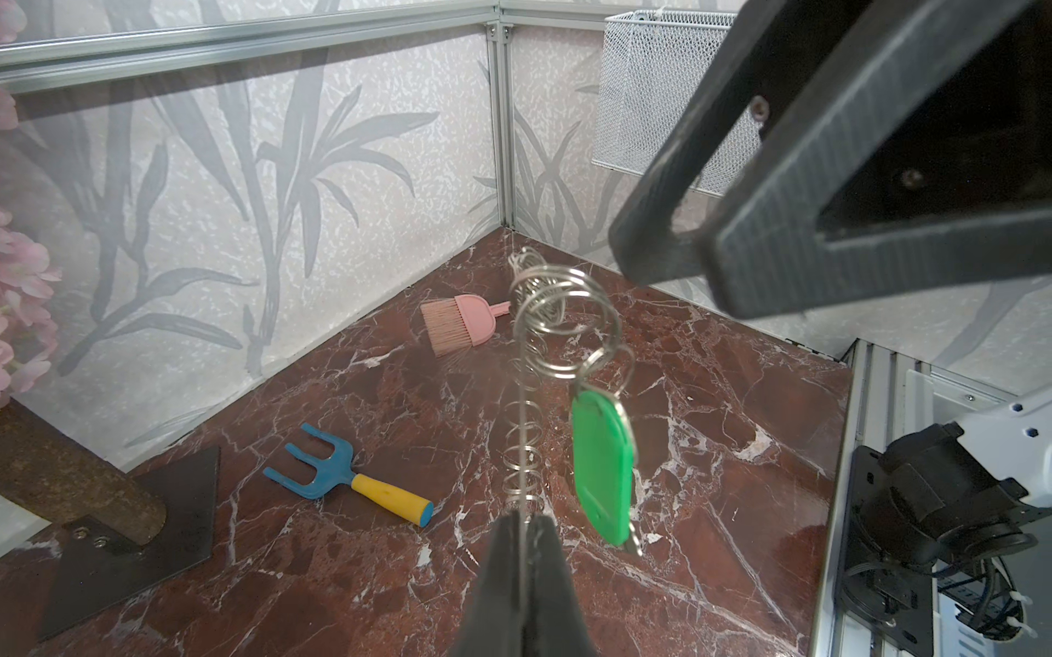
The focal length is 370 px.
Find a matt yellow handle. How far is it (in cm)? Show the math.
Position in the image: (389, 496)
Edges: (353, 478), (431, 516)
Apparent size = sqrt((431 - 353)^2 + (516 - 478)^2) = 87 px
Real size: about 10.4 cm
Distance from the camera = focal length * real size / apparent size = 370 * 10.4 / 87 = 44.2 cm
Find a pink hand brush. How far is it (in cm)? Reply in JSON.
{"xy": [462, 318], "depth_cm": 64.6}
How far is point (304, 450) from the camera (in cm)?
48.0
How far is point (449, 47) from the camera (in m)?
0.65
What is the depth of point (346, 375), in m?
0.57
